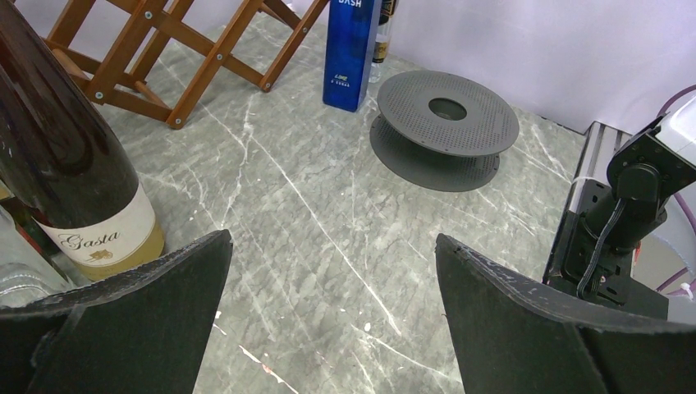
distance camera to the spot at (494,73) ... 0.691 m
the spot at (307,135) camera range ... 0.519 m
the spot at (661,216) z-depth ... 0.388 m
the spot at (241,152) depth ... 0.479 m
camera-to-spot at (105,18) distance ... 0.542 m
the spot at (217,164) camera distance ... 0.459 m
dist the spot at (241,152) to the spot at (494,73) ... 0.514 m
